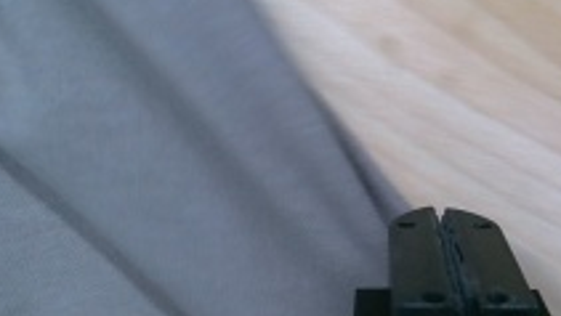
Looking at this photo, what's the depth of the grey cloth at (70, 227)? -> 0.126 metres
does the camera sit more than 0.3 metres from pixel (533, 165)
Return a boolean. -> False
Is pixel (131, 280) nearer than 0.3 metres to the camera or not? Return a boolean. -> True
